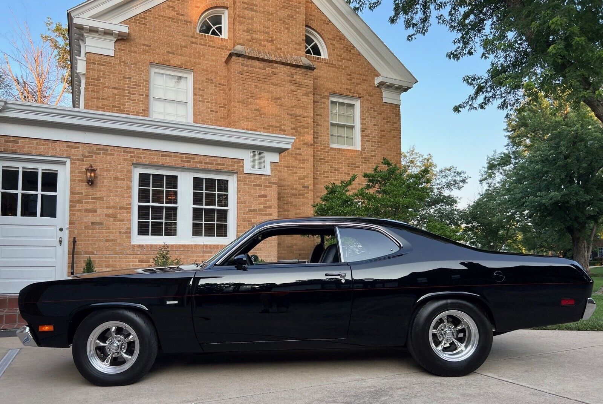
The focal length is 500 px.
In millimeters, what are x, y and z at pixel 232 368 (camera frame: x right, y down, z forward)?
(-696, 1674, 5027)

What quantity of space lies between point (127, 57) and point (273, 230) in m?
9.16

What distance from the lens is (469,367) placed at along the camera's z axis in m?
4.67

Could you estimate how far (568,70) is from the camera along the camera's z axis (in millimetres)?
11797

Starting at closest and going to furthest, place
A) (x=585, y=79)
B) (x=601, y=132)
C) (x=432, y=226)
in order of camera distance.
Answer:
(x=432, y=226) → (x=585, y=79) → (x=601, y=132)

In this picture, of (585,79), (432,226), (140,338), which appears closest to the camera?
(140,338)

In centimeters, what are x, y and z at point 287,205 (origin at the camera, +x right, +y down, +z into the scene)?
(-36, 9, 1289)

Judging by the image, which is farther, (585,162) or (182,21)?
(585,162)

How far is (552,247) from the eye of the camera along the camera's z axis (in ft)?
116

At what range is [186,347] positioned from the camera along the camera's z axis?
15.0 feet

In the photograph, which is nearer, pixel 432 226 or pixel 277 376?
pixel 277 376

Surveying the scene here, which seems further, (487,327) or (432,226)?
(432,226)

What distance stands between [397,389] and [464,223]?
96.4 ft

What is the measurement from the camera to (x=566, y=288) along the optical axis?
4.87 m

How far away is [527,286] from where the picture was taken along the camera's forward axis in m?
4.80

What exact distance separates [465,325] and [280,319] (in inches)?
69.8

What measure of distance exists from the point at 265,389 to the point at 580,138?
2148 centimetres

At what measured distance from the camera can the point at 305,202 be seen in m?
13.2

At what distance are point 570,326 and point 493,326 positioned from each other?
10.6 feet

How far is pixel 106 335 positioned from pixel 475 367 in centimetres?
343

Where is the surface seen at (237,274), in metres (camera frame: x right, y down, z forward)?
(-0.59, 0.68, 4.64)

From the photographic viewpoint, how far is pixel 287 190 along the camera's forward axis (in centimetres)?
1301

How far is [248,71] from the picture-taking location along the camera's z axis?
13.1m
